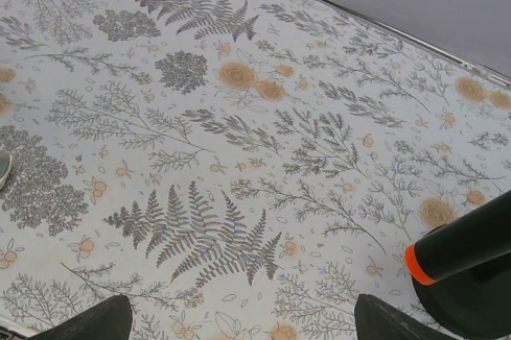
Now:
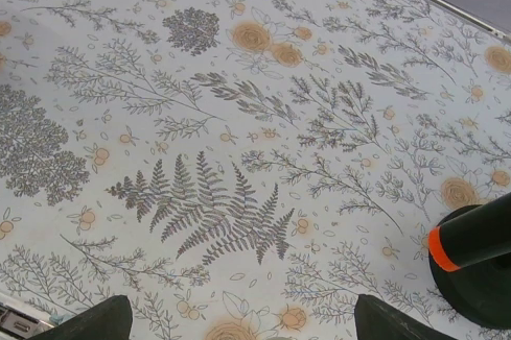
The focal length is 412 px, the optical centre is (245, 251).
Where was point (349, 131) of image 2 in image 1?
[331, 159]
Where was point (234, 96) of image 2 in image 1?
[222, 130]
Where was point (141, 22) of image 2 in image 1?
[135, 65]
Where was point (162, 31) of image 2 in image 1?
[154, 73]
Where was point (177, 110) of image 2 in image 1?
[169, 144]
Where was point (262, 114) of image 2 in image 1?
[249, 145]
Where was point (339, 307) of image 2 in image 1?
[327, 323]
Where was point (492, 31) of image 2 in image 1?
[462, 63]
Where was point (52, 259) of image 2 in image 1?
[54, 285]
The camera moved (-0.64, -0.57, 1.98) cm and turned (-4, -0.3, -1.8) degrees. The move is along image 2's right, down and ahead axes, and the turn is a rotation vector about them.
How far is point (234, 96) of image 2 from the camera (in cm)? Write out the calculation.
In image 1: (222, 130)
Lens distortion: small
Without the rotation = (222, 130) rotated by (4, 0.3, 1.8) degrees = (228, 97)
Shift in x = 228 − 234 = -6 px, too small to triangulate
Depth ≈ 39.0 cm
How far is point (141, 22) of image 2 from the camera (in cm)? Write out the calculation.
In image 1: (135, 65)
Lens distortion: small
Without the rotation = (135, 65) rotated by (4, 0.3, 1.8) degrees = (140, 26)
Shift in y = 26 − 22 = 4 px, too small to triangulate
Depth ≈ 40.3 cm
